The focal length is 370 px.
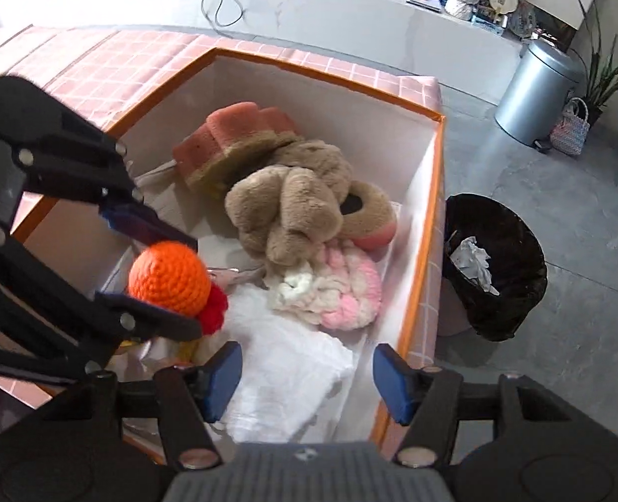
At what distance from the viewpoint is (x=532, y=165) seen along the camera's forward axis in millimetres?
1214

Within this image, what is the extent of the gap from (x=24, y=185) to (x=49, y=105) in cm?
4.9

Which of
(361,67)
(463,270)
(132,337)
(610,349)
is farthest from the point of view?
(610,349)

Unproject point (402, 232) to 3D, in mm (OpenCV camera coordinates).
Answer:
(74, -15, 288)

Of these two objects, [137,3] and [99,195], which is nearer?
[99,195]

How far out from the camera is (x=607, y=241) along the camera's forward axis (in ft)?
3.460

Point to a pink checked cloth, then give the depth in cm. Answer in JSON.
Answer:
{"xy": [116, 62], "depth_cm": 47.1}

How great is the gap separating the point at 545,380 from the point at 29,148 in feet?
3.255

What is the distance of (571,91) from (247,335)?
1.451 metres

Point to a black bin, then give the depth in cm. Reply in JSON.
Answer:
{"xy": [489, 266], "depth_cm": 68.5}

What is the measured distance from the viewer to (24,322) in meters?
0.102

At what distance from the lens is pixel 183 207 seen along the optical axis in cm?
28.5

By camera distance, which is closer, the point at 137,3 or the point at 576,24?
the point at 576,24

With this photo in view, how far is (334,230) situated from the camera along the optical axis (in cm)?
22.5

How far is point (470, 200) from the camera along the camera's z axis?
674 mm

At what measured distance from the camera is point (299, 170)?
0.743 feet

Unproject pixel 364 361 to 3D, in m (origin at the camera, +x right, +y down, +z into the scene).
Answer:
(0.037, 0.073, 0.239)

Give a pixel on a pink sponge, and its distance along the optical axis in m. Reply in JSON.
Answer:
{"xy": [235, 142], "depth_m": 0.242}

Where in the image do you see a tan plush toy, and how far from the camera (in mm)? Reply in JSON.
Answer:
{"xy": [290, 202], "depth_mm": 215}

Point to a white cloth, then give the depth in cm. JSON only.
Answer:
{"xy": [285, 371], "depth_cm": 22.3}

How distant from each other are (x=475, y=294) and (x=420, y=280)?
47.5 cm

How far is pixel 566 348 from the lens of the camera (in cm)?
78.7
